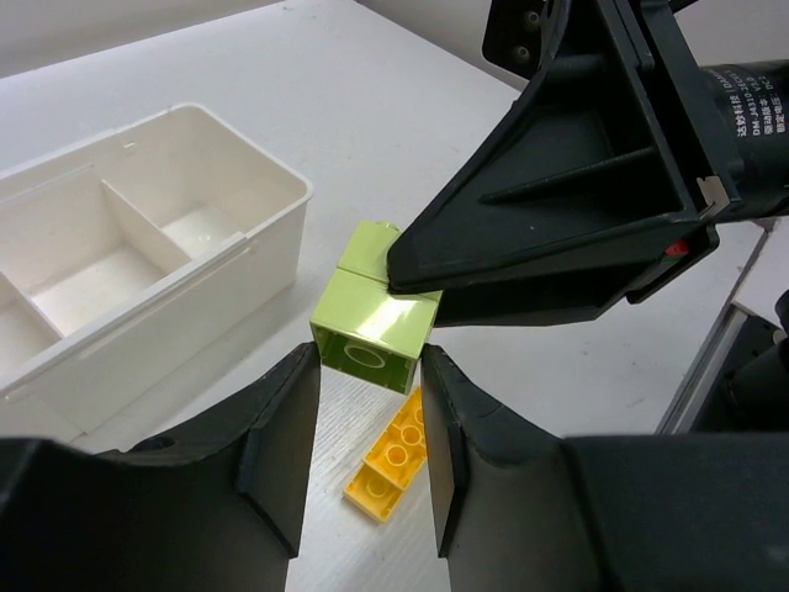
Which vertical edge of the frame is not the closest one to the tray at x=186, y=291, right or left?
Right

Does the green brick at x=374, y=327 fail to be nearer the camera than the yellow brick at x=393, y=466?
No

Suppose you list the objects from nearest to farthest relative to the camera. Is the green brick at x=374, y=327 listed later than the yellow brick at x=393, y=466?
No

